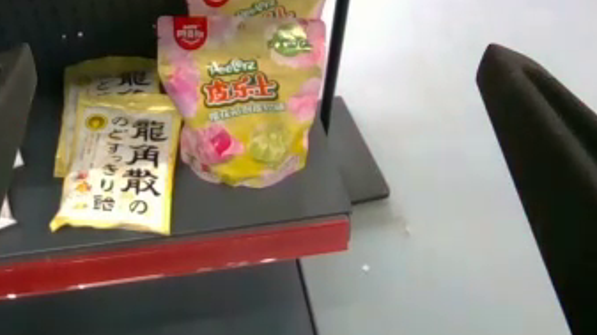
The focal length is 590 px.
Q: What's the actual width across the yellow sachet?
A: Best guess: 0.117 metres.
